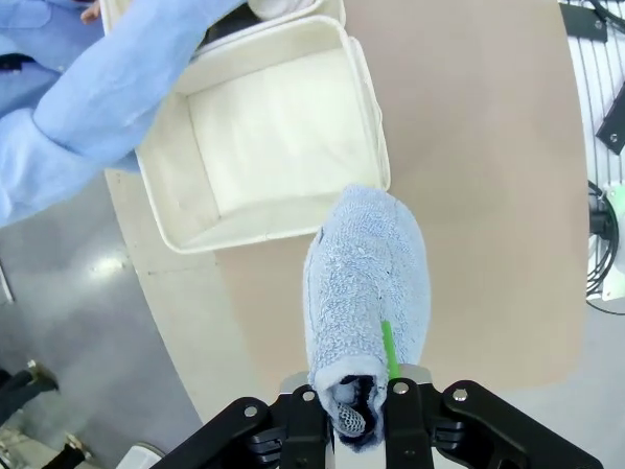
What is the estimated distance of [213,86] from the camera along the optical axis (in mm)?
520

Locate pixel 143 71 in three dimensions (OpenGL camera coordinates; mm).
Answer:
(-174, 169, -339)

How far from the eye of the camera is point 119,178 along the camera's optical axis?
1649mm

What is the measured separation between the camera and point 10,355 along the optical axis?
8.587 ft

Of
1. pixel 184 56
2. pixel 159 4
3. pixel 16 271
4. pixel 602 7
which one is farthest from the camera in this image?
pixel 16 271

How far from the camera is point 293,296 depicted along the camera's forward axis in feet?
1.990

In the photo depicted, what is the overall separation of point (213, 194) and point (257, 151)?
0.099 m

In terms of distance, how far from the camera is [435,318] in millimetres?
564

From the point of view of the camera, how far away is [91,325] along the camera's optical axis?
2085 millimetres

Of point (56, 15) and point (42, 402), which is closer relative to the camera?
point (56, 15)

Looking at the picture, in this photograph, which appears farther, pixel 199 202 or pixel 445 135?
pixel 199 202

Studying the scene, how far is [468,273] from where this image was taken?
20.82 inches

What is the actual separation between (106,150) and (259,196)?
23.8 cm

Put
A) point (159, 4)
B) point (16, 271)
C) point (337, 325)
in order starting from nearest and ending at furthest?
point (337, 325) → point (159, 4) → point (16, 271)

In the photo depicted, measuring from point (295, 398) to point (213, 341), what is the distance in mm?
1842

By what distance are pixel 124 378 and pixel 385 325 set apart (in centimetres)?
257.3

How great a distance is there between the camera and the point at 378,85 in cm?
47.6

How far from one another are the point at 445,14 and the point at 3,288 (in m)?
3.241

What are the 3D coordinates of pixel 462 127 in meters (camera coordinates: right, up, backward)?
(0.201, 0.144, -0.468)

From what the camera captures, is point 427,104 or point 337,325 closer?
point 337,325

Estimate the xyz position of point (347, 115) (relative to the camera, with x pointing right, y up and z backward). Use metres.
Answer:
(0.047, 0.161, -0.494)

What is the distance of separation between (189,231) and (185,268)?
4.235 feet

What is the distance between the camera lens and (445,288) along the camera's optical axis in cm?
54.5
